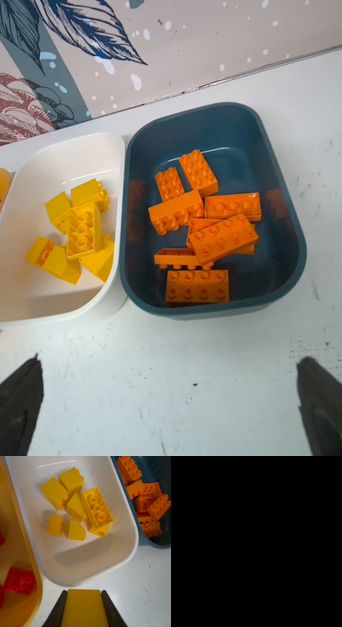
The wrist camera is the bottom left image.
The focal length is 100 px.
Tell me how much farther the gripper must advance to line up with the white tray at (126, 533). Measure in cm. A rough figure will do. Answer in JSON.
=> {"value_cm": 10}
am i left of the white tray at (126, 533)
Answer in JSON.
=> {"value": true}
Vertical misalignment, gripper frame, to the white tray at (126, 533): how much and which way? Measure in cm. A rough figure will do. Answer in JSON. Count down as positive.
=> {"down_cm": -2}
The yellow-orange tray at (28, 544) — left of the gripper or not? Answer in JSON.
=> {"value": true}
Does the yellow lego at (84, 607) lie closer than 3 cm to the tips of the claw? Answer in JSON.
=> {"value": true}
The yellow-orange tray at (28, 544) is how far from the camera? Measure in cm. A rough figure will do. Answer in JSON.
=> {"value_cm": 13}
